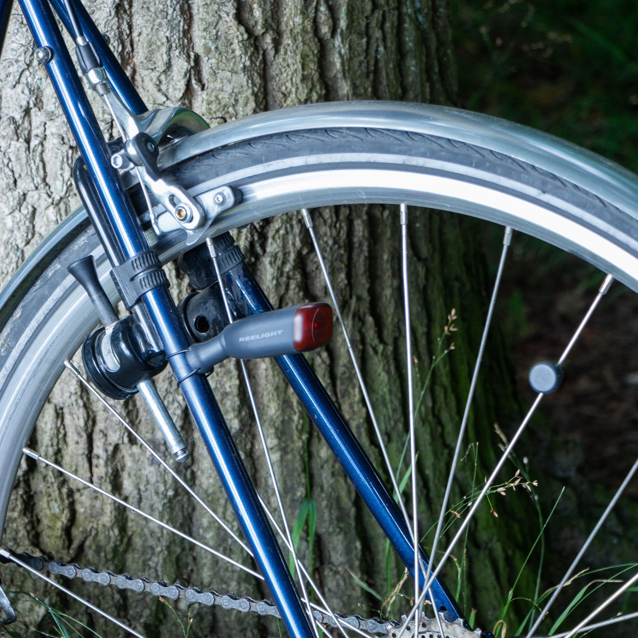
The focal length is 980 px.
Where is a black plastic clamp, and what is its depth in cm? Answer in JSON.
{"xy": [139, 277], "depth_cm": 69.6}
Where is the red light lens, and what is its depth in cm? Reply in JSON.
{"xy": [312, 327], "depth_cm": 64.6}
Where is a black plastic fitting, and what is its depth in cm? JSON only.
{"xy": [120, 358], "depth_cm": 71.1}
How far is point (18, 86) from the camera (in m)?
0.945
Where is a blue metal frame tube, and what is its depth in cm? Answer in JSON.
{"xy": [341, 439], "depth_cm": 75.6}
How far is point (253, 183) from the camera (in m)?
0.695
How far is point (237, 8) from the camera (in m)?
0.935
